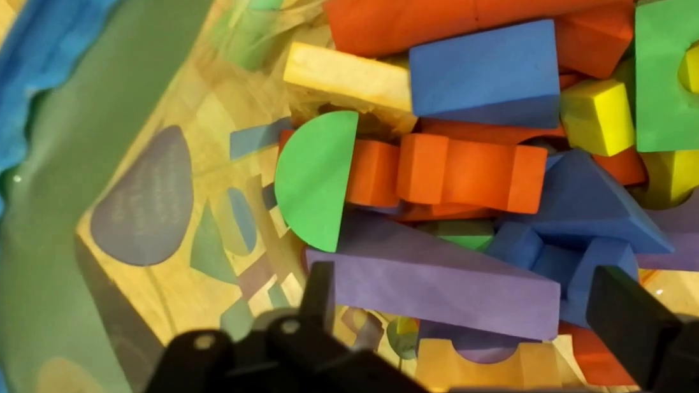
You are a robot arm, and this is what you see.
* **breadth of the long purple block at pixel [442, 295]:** 50 millimetres
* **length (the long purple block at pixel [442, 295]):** 151 millimetres
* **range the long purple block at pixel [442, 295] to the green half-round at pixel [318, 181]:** 97 millimetres
